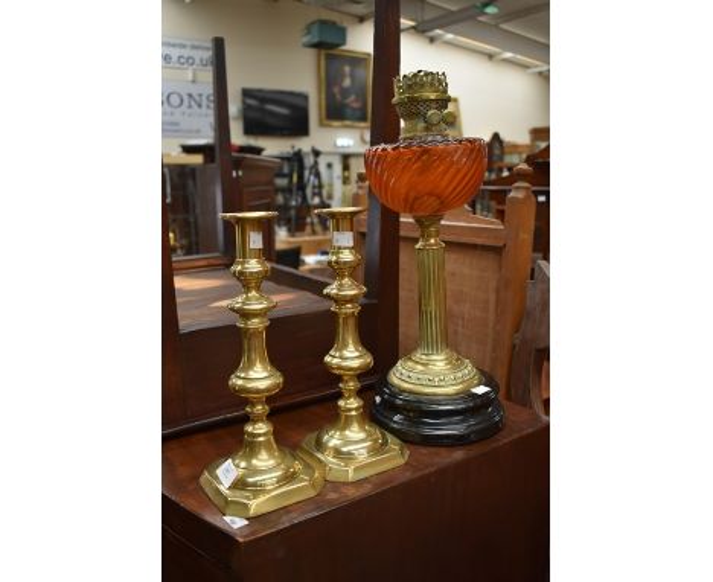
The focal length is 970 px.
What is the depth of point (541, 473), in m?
1.374
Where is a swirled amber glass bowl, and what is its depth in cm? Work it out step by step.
Position in the image: (427, 174)
Edges: (369, 179), (486, 166)
Size in the image = √((486 − 369)² + (179 − 166)²) = 118 px
Physical size ≈ 14.9 cm
Distance = focal length × physical size / size in the image = 970 × 14.9 / 118 = 122.5 cm
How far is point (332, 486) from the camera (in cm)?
116.7
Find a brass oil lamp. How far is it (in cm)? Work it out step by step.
Position in the image: (428, 195)
Edges: (422, 70), (441, 442)
Size in the image = √((441 − 422)² + (442 − 70)²) = 372 px
Physical size ≈ 48.7 cm
Distance = focal length × physical size / size in the image = 970 × 48.7 / 372 = 127.0 cm
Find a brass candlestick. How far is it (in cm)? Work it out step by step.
Position in the image: (255, 383)
Edges: (249, 212), (258, 514)
Size in the image = √((258 − 249)² + (514 − 212)²) = 302 px
Physical size ≈ 34.6 cm
Distance = focal length × physical size / size in the image = 970 × 34.6 / 302 = 111.1 cm
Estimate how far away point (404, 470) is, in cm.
121.2
